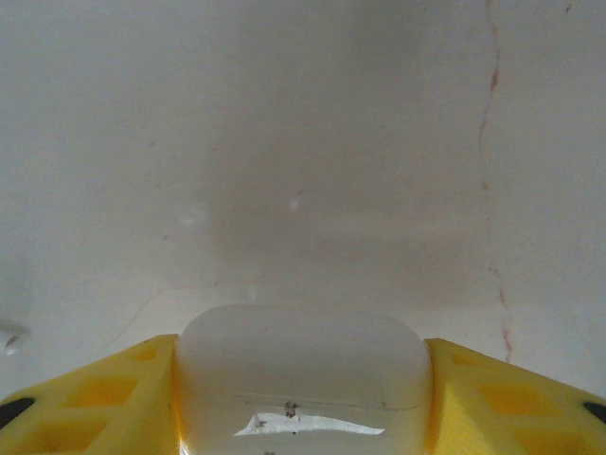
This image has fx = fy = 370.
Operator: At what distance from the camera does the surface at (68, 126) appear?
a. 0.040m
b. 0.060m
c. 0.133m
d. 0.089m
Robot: d. 0.089m
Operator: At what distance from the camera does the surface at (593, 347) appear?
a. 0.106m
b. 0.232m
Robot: a. 0.106m
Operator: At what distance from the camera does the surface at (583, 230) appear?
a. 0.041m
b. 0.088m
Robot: b. 0.088m
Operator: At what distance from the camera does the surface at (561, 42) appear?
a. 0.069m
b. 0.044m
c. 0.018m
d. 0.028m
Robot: a. 0.069m
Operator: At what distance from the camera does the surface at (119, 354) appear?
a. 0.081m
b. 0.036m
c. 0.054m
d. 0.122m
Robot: a. 0.081m
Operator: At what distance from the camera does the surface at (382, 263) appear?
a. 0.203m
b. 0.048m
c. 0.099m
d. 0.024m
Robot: c. 0.099m
